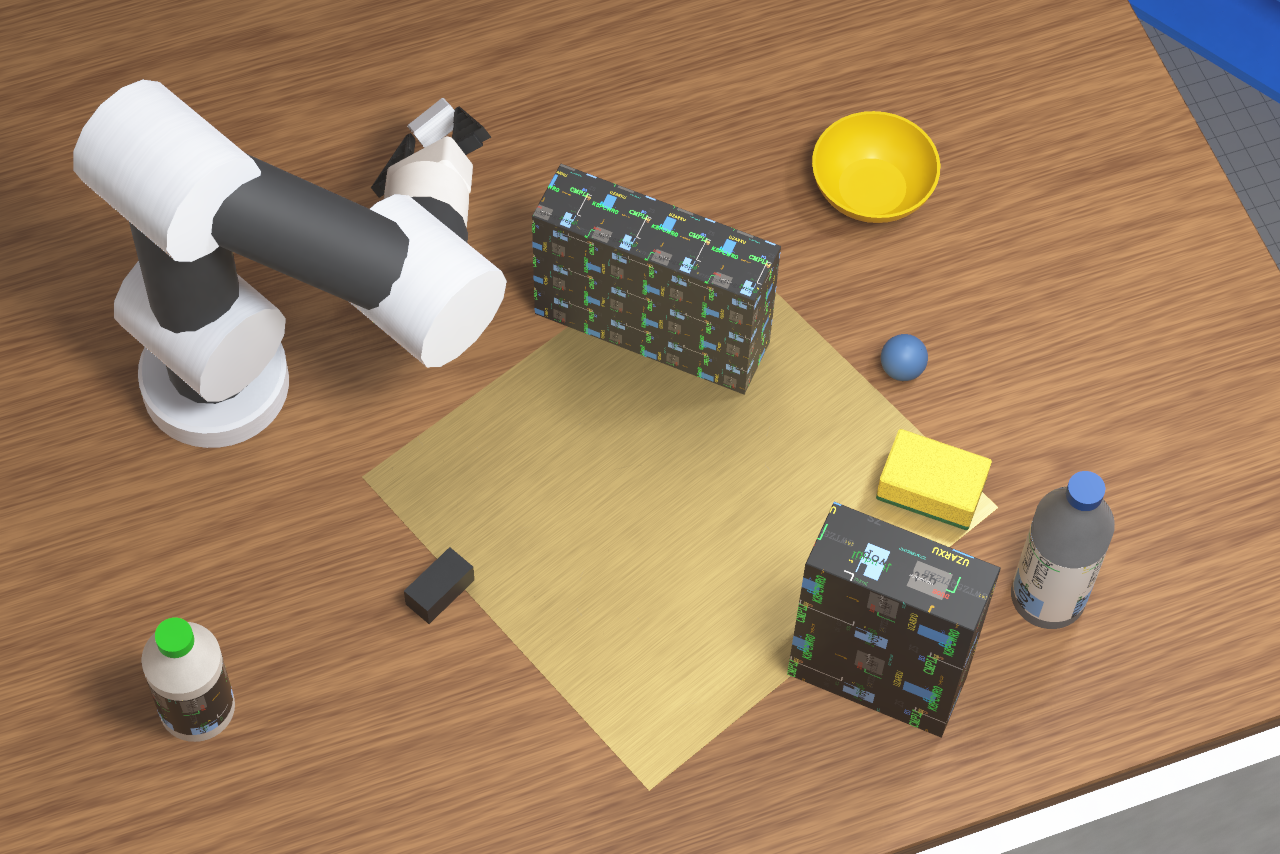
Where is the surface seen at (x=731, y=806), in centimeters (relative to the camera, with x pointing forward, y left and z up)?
(225.7, -7.6, -31.7)

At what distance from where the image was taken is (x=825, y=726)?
2293mm

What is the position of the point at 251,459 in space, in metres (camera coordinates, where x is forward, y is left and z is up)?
(2.406, 0.346, -0.029)

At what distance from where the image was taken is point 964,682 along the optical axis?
2308 mm

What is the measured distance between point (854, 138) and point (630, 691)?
599 millimetres

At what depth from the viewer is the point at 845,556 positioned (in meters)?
2.12

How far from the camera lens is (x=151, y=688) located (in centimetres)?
220.5

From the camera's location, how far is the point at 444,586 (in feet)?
7.61

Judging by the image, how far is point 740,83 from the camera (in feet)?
8.57

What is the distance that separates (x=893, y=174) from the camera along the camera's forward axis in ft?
8.39

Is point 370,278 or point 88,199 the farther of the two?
point 88,199

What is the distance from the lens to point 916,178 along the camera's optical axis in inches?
100.29

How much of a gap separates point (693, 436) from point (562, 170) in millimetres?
268

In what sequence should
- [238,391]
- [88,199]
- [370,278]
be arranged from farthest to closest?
[88,199] → [238,391] → [370,278]

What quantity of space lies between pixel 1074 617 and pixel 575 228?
546mm

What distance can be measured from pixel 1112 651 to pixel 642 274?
520mm

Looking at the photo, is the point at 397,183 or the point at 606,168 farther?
the point at 606,168
